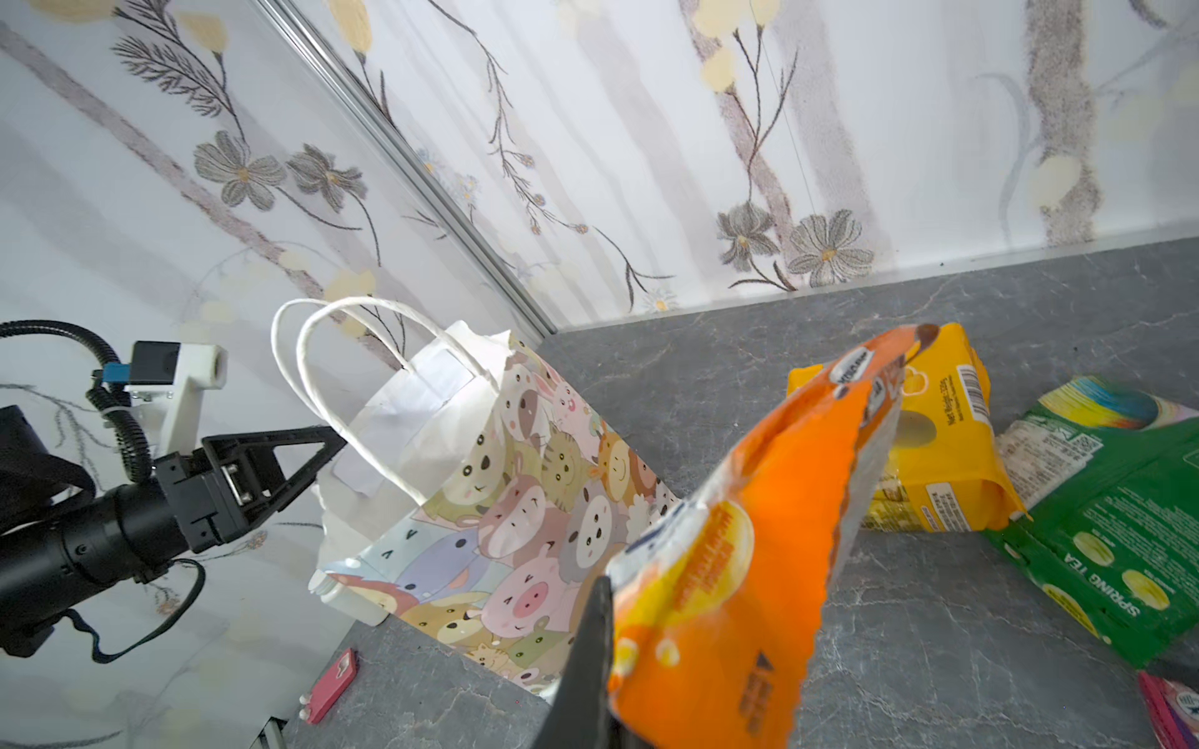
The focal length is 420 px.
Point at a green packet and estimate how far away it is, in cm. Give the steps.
Position in the image: (1101, 454)
Edges: (1091, 376), (1091, 633)
Span in the image = 633 - 376 = 257 px
True span ≈ 16.1 cm
Distance = focal length * true span / span in the image = 420 * 16.1 / 257 = 26.3 cm
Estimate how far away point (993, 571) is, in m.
0.28
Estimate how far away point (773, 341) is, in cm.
53.3
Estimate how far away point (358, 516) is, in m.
0.31
